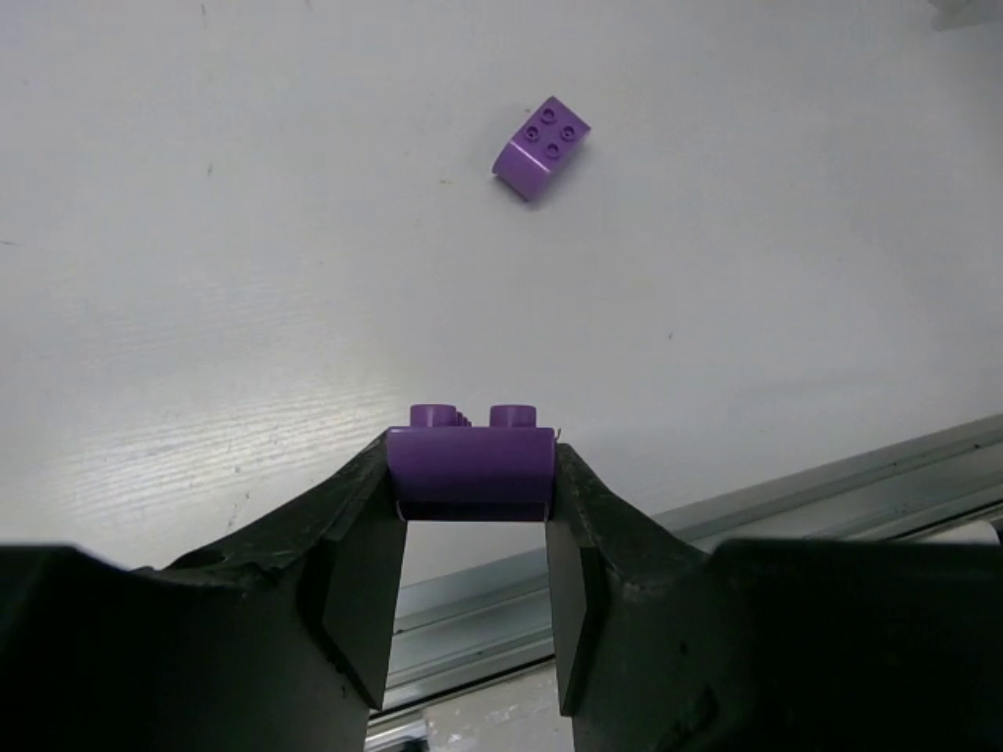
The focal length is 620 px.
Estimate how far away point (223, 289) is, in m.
0.36
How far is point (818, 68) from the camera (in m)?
0.45
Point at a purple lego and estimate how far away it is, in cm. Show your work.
Position in the image: (549, 140)
Edge pixels: (509, 184), (572, 112)
Size in pixels = sqrt((572 - 509)^2 + (184 - 112)^2) = 96 px
True size: about 5.8 cm
Depth = focal length * true size / size in pixels = 620 * 5.8 / 96 = 37.5 cm
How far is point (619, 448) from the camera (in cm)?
38.9
